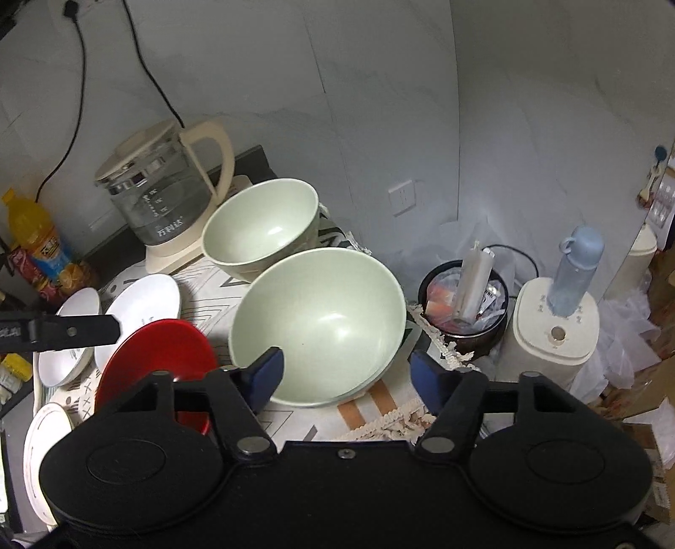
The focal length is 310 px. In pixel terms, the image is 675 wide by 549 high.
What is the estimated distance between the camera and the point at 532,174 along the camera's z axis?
0.649 meters

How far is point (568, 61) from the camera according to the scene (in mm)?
378

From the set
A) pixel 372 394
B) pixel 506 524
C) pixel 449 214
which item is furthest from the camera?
pixel 449 214

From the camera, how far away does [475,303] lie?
67.6 cm

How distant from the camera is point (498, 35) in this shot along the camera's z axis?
477mm

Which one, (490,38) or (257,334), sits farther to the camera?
(490,38)

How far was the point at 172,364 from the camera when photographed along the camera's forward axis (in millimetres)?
289

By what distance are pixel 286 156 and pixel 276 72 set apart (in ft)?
0.597

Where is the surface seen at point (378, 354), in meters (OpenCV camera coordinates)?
(0.029, 0.068, 0.274)

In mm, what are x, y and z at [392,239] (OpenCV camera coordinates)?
(139, -119, 942)

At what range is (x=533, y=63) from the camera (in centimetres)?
45.2

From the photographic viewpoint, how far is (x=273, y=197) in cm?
40.0

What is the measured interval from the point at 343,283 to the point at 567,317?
1.611ft

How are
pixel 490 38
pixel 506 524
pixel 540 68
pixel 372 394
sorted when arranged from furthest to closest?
pixel 490 38 → pixel 540 68 → pixel 372 394 → pixel 506 524

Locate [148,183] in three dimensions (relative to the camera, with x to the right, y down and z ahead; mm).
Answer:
(-263, -125, 344)

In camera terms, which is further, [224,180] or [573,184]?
[573,184]

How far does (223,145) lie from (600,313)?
90.9cm

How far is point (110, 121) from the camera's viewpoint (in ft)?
1.240

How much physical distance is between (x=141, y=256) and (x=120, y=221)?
0.105m

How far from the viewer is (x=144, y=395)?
0.074m

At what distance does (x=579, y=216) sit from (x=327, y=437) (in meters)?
0.704

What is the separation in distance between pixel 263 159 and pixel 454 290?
52.9cm

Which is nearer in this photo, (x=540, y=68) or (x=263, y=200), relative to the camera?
(x=263, y=200)
